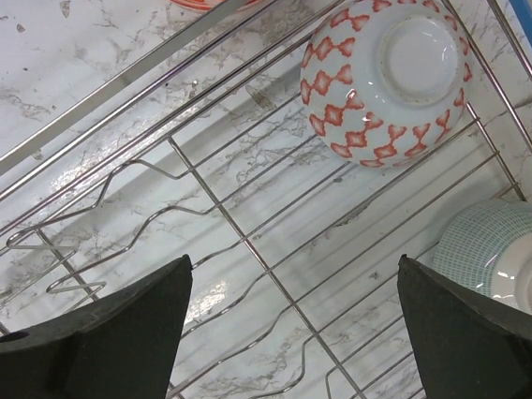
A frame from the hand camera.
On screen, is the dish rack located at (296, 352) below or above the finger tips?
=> In the 2D image, the dish rack located at (296, 352) is below the finger tips.
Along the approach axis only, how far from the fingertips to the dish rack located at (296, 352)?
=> Around 30 mm forward.
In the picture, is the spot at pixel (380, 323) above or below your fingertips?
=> In the picture, the spot at pixel (380, 323) is below the fingertips.
